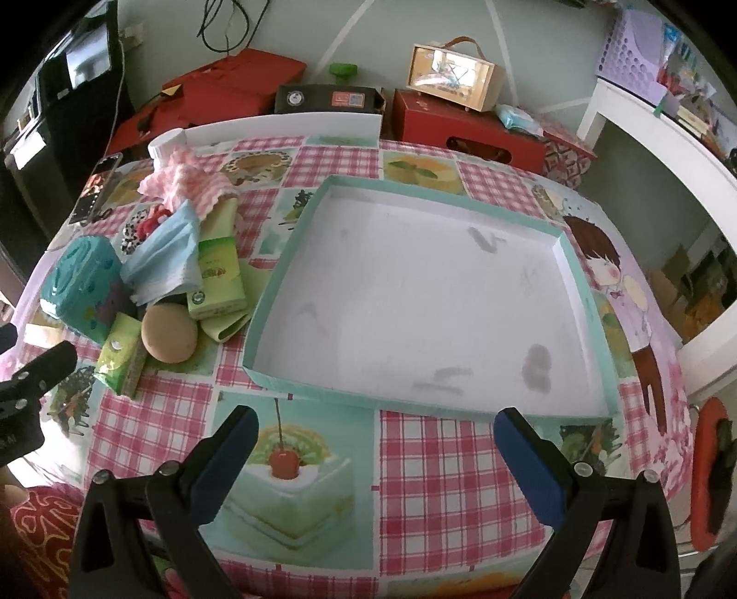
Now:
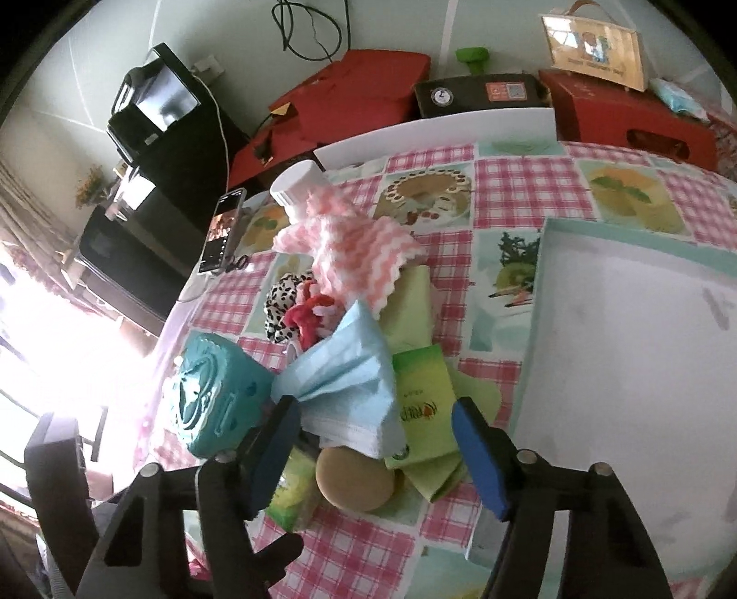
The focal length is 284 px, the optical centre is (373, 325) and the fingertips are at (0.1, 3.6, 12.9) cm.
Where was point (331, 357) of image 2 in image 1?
[165, 229]
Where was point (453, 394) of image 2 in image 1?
[238, 269]
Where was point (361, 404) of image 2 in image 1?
[177, 256]
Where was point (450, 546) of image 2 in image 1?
[238, 388]
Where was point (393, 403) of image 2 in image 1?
[195, 247]
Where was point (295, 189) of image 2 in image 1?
[166, 145]
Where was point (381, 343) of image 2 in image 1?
[195, 217]
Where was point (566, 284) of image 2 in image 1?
[337, 217]
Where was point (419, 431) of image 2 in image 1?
[212, 284]
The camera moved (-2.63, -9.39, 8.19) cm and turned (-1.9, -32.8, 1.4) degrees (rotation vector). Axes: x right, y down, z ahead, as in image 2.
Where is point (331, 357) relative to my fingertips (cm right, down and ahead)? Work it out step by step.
Same point in image 1: (165, 229)
Lens distortion: too large to triangulate
Estimated depth ≈ 14.1 cm
Right of the camera = (x - centre x) * depth / focal length = (331 - 373) * 14.1 / 284 = -2.1 cm
Down from the camera = (y - centre y) * depth / focal length = (357 - 325) * 14.1 / 284 = 1.6 cm
Offset = (right, down, depth) - fingertips = (-2.1, 1.6, 14.1) - (0.1, 3.6, 12.9) = (-2.2, -2.0, 1.2) cm
Would closing now pinch that exact spot? no
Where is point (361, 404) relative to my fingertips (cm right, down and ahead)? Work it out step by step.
Same point in image 1: (177, 256)
Lens distortion: too large to triangulate
Estimated depth ≈ 13.6 cm
Right of the camera = (x - centre x) * depth / focal length = (361 - 373) * 13.6 / 284 = -0.6 cm
Down from the camera = (y - centre y) * depth / focal length = (404 - 325) * 13.6 / 284 = 3.8 cm
Offset = (right, down, depth) - fingertips = (-0.6, 3.8, 13.6) - (0.1, 3.6, 12.9) = (-0.7, 0.2, 0.7) cm
Would closing now pinch that exact spot? maybe
